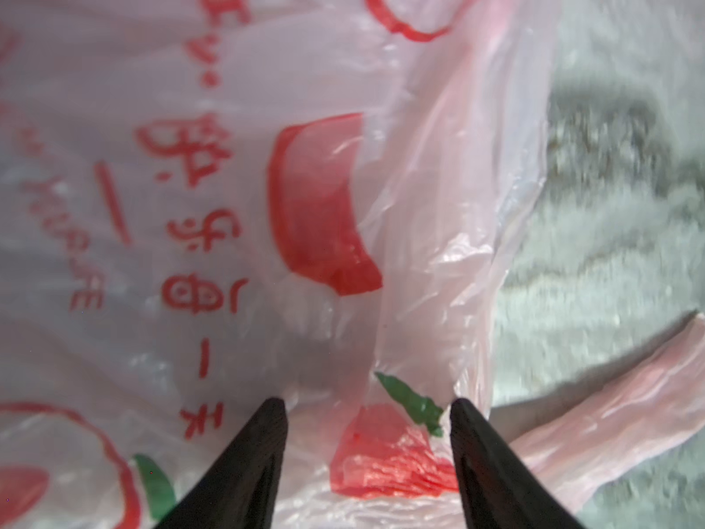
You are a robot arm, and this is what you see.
How far is the spot at pixel (398, 503) located from the spot at pixel (345, 240)? (Unit: centimetres)
=> Roughly 9.8 centimetres.
Judging by depth only, is the spot at pixel (398, 503) nearer to the viewer than the spot at pixel (345, 240)? Answer yes or no.
=> No.
What's the camera depth reading for the spot at pixel (690, 50)? (Unit: centimetres)
=> Roughly 12.6 centimetres.
